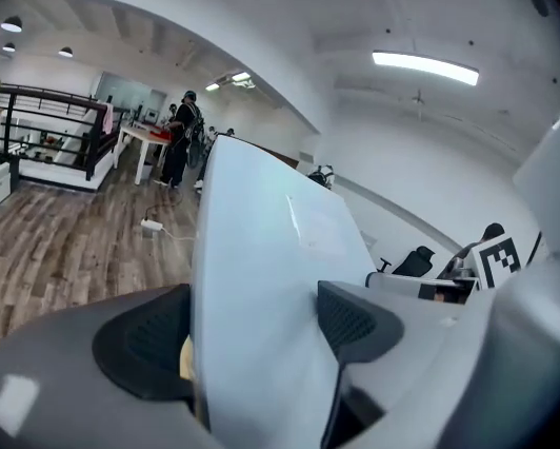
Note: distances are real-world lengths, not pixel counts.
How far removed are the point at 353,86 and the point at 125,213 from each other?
14.986ft

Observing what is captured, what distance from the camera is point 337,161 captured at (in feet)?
10.869

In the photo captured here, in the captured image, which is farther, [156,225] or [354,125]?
[354,125]

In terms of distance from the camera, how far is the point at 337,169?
331.5 centimetres

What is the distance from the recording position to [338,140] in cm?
326.0

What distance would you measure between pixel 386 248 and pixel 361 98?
321.0 cm

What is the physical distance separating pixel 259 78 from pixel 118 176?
9.318ft

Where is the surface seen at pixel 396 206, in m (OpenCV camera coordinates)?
(2.196, -0.302, 2.696)

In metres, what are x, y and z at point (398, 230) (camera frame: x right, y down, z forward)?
(2.207, 0.144, 2.680)

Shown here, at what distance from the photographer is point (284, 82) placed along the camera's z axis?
2095 mm

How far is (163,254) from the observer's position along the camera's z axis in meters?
1.301

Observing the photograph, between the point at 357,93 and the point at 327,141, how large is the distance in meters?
1.292

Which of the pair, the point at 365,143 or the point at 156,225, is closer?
the point at 156,225

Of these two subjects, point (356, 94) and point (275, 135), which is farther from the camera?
point (275, 135)

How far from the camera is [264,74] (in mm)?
1816

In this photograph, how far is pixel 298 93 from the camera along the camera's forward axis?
2.375 meters

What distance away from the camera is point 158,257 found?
123.1cm
